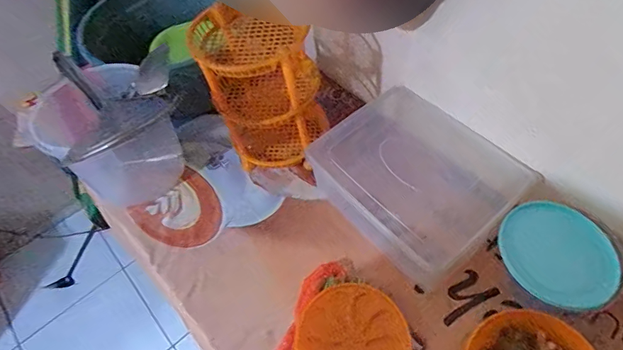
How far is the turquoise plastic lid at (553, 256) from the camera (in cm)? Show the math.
Edge pixels: (501, 256), (620, 257)
Physical span ~ 19.6 cm
Span in the image = sqrt((620 - 501)**2 + (257 - 256)**2) = 119 px
Focal length ~ 420 px
Distance from the camera = focal length * physical span / span in the image = 420 * 19.6 / 119 = 69.2 cm
